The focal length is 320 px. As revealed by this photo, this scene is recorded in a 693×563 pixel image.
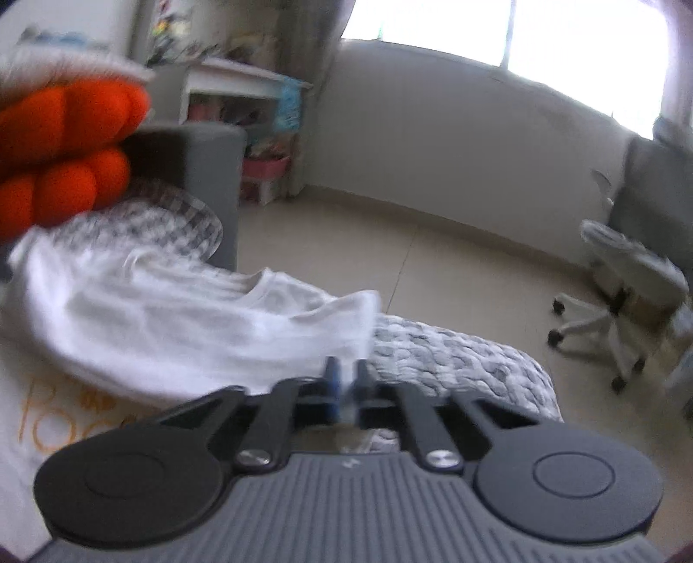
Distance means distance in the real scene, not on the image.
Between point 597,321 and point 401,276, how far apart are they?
84.6 centimetres

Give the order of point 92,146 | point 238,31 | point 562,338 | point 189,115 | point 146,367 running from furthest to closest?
point 238,31 > point 189,115 > point 562,338 > point 92,146 > point 146,367

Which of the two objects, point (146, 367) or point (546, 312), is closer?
point (146, 367)

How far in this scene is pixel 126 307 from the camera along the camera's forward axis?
20.4 centimetres

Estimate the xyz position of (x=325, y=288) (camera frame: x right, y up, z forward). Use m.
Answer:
(-0.079, -0.006, 1.126)

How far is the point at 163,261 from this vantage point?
29.9 cm

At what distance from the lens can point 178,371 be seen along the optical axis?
0.16 metres

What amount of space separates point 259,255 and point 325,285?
0.31 meters

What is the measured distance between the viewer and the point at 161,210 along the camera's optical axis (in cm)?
46.2

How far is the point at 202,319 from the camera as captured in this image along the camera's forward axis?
0.21 m

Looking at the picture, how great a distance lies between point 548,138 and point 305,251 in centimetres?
154.0

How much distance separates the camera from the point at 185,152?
46.7 centimetres

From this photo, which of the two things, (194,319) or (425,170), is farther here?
(425,170)

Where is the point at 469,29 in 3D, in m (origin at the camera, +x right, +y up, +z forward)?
(0.721, 1.524, 1.347)

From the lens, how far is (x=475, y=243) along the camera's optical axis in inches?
71.65

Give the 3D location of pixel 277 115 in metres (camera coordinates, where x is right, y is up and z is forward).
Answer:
(-0.350, 0.847, 1.410)

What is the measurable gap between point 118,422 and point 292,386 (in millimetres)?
138

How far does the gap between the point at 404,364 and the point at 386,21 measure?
206.2cm

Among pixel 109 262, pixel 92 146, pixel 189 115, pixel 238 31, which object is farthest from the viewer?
pixel 238 31

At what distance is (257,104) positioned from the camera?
1580mm

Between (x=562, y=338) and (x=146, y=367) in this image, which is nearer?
(x=146, y=367)

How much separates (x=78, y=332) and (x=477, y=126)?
194.3 centimetres

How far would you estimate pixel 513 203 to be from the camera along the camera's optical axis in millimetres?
1699
